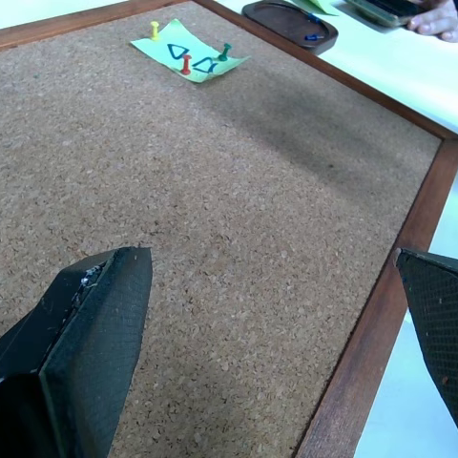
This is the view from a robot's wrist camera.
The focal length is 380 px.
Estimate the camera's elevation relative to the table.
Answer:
The camera is at 5.7 inches.
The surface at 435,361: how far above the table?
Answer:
It's 3.0 inches up.
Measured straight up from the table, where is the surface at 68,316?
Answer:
It's 3.2 inches up.
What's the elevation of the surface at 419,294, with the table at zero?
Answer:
It's 3.0 inches up.
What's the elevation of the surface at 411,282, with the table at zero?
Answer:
It's 3.0 inches up.
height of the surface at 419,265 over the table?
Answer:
Its height is 3.2 inches.
